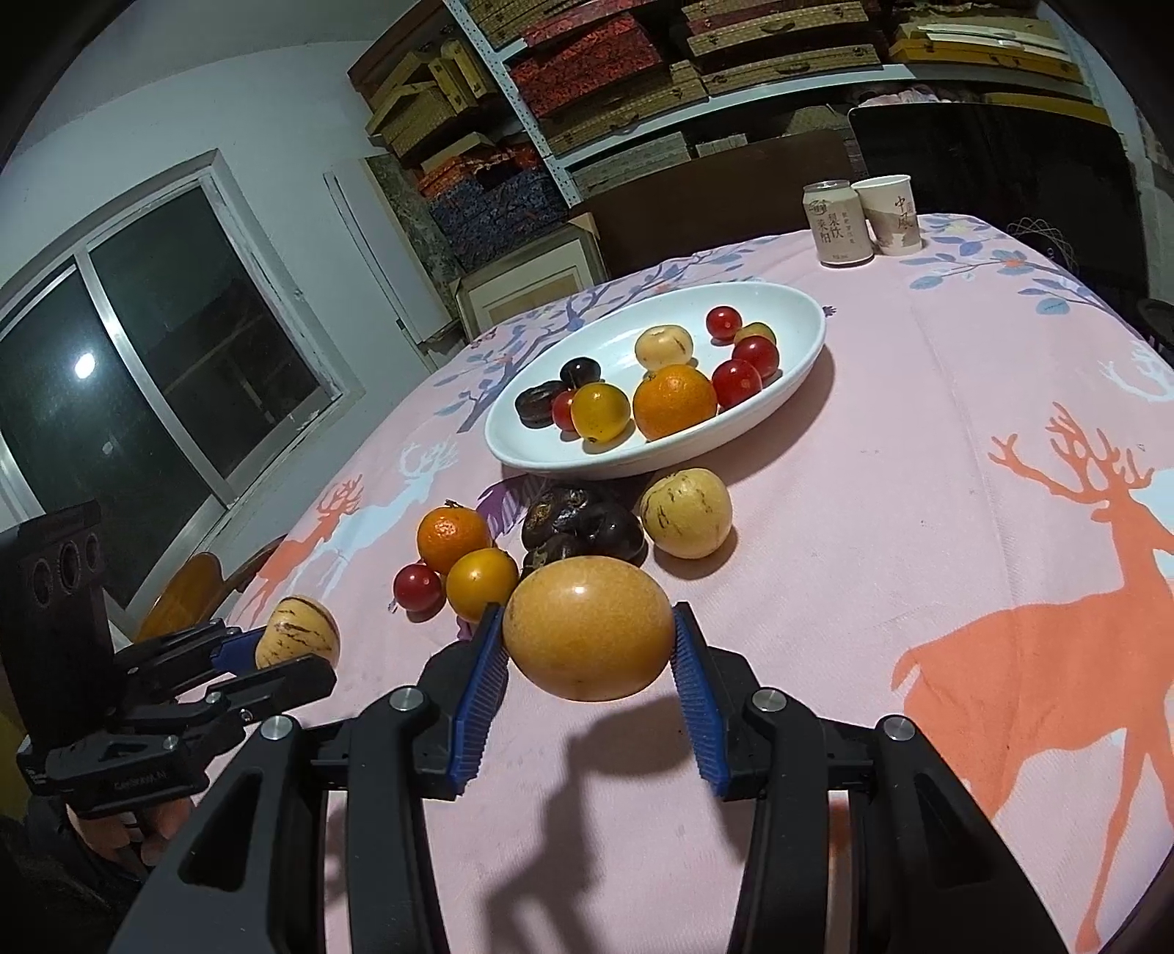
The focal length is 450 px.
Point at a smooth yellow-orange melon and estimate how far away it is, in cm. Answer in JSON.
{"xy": [587, 627], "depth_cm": 10.1}
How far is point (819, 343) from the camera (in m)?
0.217
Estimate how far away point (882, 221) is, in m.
0.331
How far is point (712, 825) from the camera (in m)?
0.109
